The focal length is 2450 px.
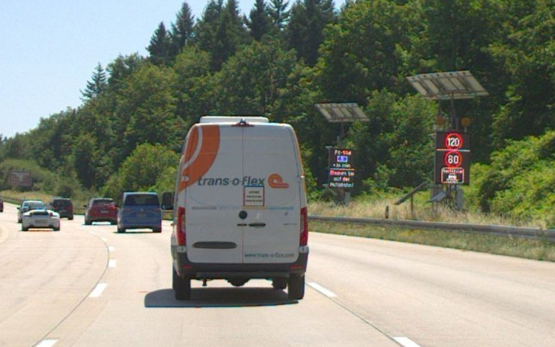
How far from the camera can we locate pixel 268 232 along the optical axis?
3410cm

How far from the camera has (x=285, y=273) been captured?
112 ft

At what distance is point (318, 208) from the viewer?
34213mm

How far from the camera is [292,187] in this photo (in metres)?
33.9

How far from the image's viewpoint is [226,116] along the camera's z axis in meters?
37.9

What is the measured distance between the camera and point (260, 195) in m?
34.1

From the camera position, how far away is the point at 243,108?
38.0 m

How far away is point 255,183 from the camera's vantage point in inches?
1345

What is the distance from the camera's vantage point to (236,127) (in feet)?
112
